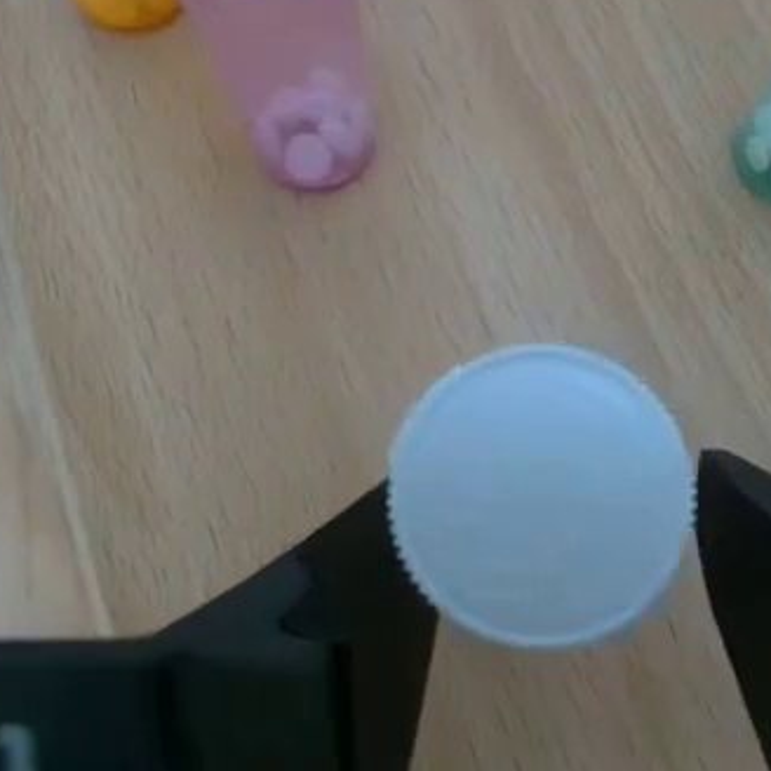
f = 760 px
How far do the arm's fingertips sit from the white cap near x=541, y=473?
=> 4.6 cm
